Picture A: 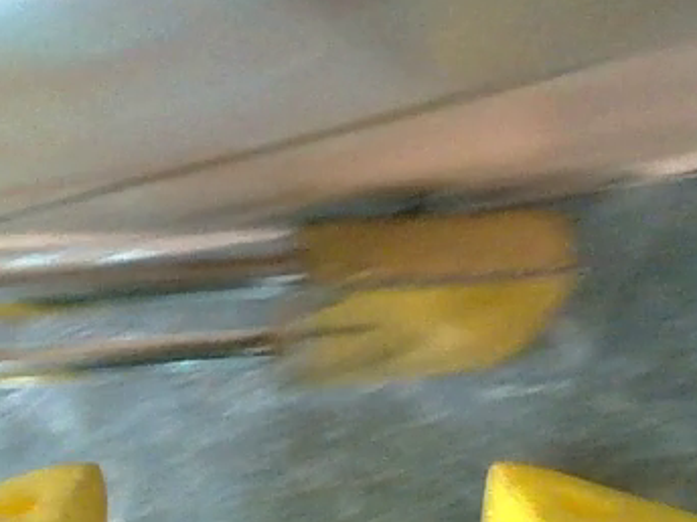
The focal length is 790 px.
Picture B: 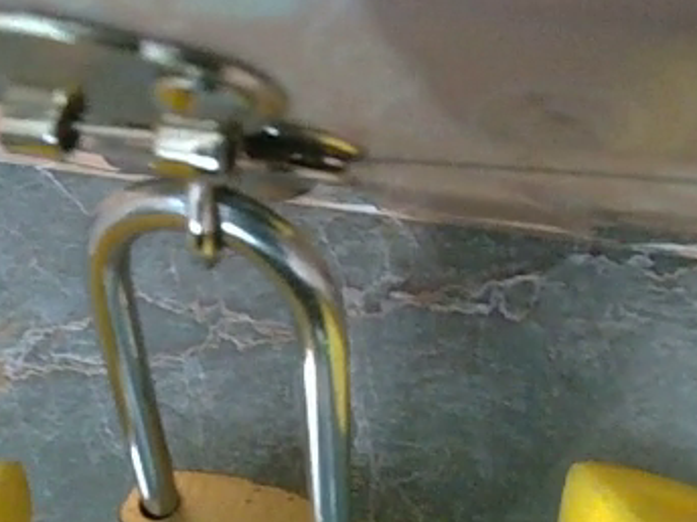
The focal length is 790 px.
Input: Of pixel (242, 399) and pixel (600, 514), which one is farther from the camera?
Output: pixel (242, 399)
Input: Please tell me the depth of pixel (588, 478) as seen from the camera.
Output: about 3.5 inches
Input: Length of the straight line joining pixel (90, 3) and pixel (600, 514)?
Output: about 2.9 inches
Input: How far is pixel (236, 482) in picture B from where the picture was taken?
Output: about 4.1 inches
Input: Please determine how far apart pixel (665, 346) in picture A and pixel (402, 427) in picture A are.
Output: about 1.3 inches
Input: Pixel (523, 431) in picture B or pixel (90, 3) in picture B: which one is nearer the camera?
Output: pixel (90, 3) in picture B
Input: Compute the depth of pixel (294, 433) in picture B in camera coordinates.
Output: about 4.5 inches
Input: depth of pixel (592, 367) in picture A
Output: about 3.9 inches
